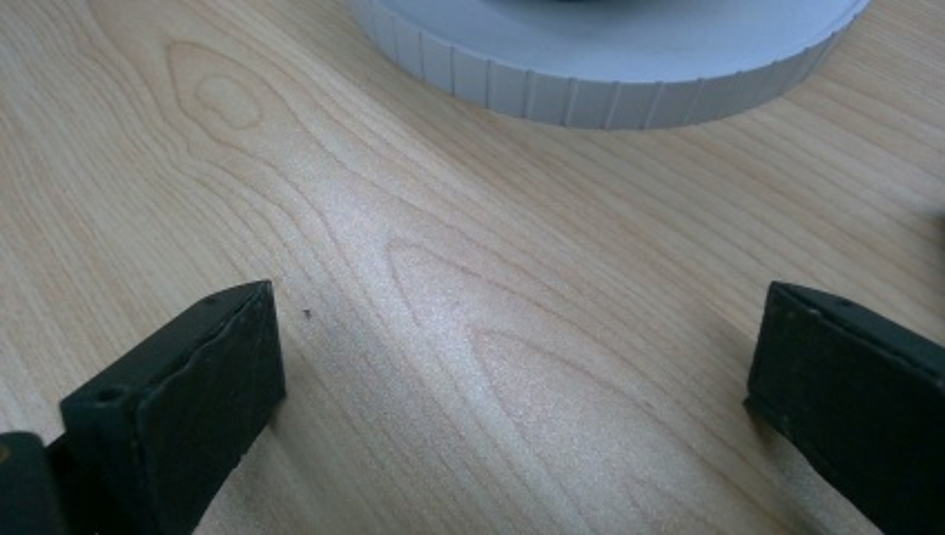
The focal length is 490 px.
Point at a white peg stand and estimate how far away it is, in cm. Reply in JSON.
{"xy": [596, 63], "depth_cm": 11.8}
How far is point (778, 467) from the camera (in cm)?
8.8
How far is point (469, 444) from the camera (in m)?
0.091
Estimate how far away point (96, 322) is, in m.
0.102
